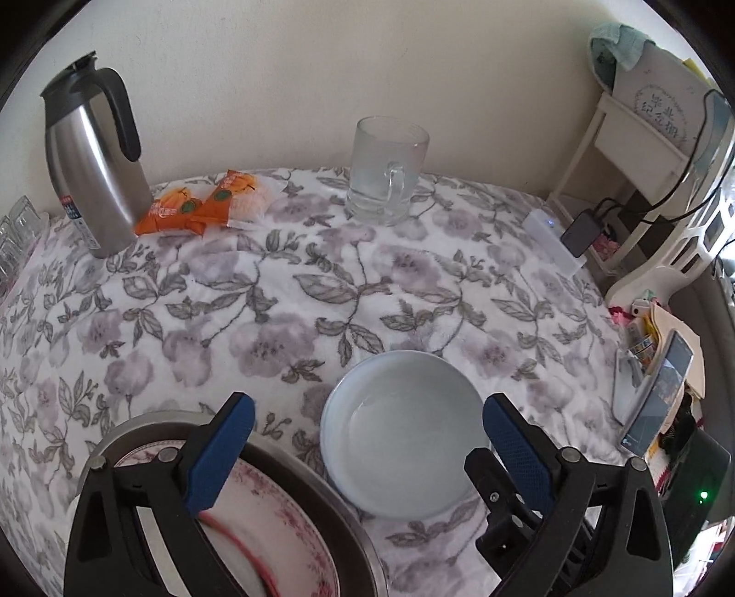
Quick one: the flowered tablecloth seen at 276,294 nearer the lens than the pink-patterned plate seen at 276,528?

no

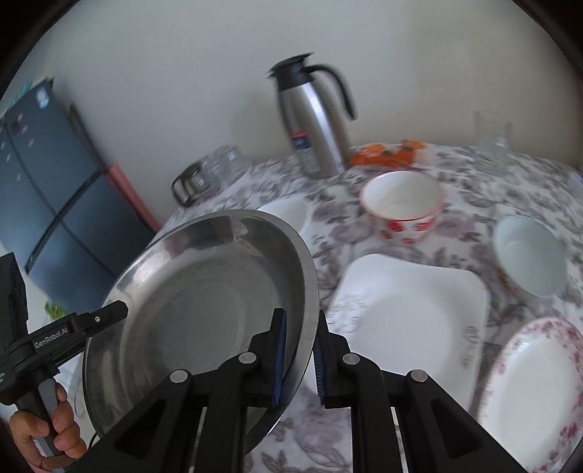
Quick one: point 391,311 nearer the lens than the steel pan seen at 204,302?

no

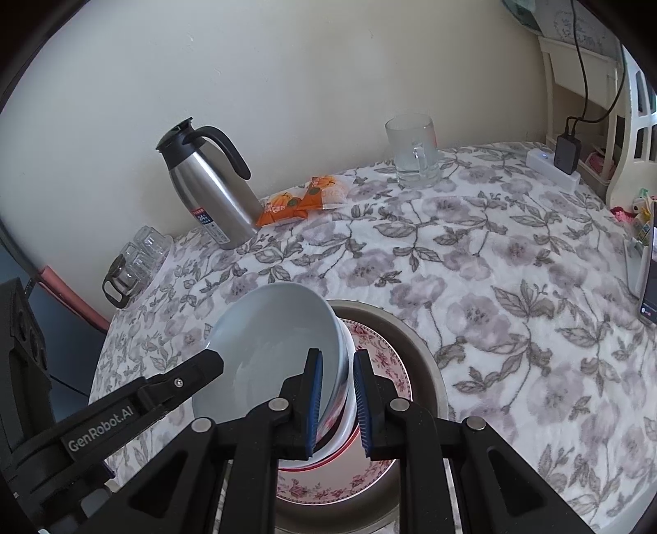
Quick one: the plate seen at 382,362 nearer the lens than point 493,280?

yes

